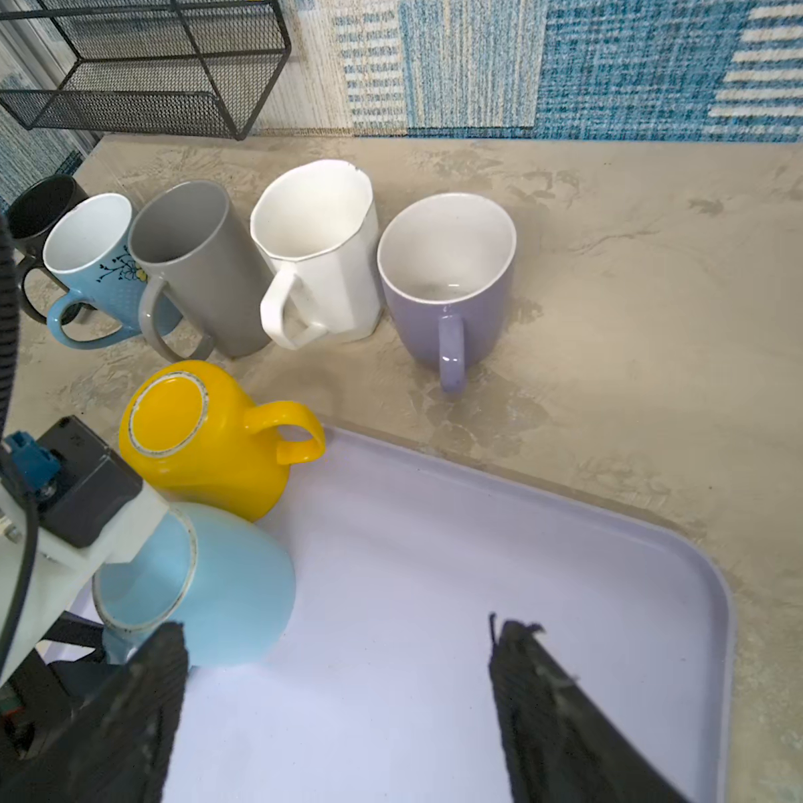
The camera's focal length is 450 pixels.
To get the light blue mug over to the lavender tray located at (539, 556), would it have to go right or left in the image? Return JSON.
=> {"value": "right"}
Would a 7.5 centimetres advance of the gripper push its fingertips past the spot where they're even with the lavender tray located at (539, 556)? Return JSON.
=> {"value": false}
